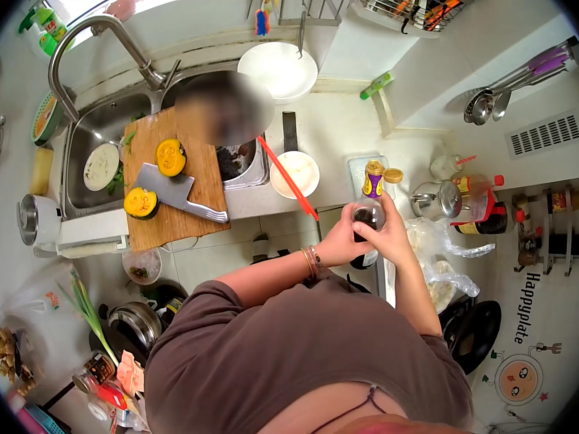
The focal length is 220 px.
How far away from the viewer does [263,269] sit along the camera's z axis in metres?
0.361

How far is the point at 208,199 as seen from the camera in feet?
1.697

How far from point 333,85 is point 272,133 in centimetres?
24.0

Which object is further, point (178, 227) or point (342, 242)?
point (178, 227)

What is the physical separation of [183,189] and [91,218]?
0.360 meters

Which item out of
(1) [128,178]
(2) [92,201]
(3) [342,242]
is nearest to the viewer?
(3) [342,242]

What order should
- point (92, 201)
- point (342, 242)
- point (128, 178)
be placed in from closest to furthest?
point (342, 242)
point (128, 178)
point (92, 201)

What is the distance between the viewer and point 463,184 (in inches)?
20.86

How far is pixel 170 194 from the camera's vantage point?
502mm

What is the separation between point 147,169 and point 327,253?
1.663ft

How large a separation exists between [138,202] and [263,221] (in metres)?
0.946

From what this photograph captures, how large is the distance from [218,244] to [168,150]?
2.904ft

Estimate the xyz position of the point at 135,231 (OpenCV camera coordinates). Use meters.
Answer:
(-0.405, 0.041, 0.483)

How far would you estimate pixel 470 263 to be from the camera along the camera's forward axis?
2.264 ft

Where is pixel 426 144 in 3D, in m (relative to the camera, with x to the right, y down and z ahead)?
(0.470, -0.244, 0.629)

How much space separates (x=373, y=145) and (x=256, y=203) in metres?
0.386

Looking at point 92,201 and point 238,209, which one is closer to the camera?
point 238,209

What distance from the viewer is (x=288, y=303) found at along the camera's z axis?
25.4cm

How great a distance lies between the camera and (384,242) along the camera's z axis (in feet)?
1.120

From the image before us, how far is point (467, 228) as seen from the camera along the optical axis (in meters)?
0.571

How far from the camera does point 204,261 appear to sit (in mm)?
1278

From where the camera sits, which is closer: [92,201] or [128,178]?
[128,178]

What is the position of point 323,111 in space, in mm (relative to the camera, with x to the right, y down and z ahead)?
(99, -307, 591)
